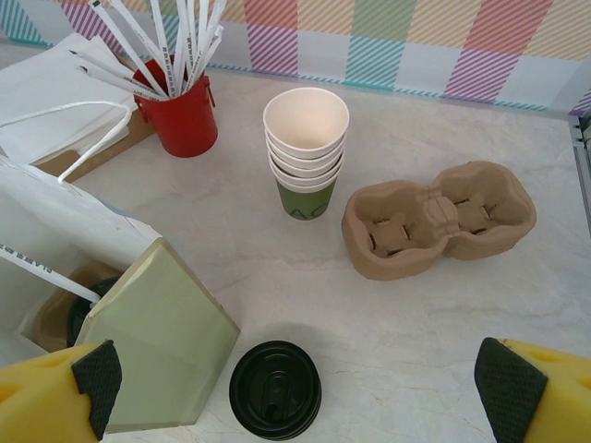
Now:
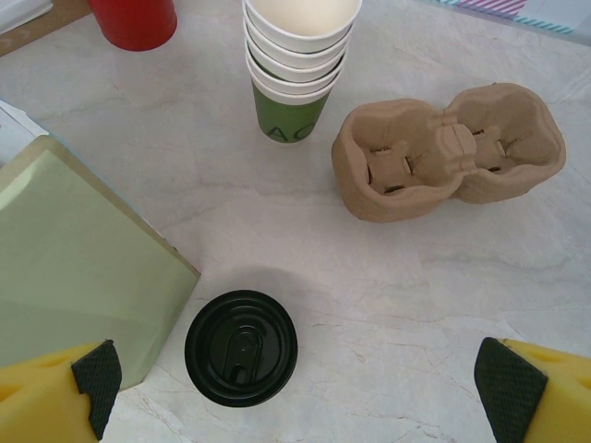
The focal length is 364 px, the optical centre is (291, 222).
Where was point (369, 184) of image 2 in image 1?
[372, 249]
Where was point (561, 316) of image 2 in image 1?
hidden
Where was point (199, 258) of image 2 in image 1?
[239, 318]
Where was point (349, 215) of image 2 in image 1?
[362, 276]
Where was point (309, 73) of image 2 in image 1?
[317, 170]
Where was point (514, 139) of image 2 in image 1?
[494, 205]
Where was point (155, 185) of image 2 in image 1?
[203, 260]
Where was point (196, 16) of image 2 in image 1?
[232, 126]
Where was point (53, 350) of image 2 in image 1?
[145, 374]
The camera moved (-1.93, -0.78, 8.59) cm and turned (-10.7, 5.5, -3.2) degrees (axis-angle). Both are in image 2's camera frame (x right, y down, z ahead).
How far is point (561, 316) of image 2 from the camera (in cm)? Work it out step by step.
Match in image 1: hidden, so can't triangulate
Estimated depth ≈ 38.1 cm
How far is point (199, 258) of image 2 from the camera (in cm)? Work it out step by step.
Match in image 1: (239, 318)
Lens distortion: small
With the camera's turn undone = (239, 318) rotated by (10.7, -5.5, 3.2) degrees = (201, 245)
Disparity in y = 245 − 258 = -13 px
Pixels from centre = 245 − 222 = 23 px
Depth = (focal length × move down − pixels from centre × move ahead) ÷ disparity = (364 × (-0.78) − 23 × 8.59) ÷ (-13) = (-283.92 − 197.57) ÷ (-13) = -481.49 ÷ (-13) = 37.0 cm
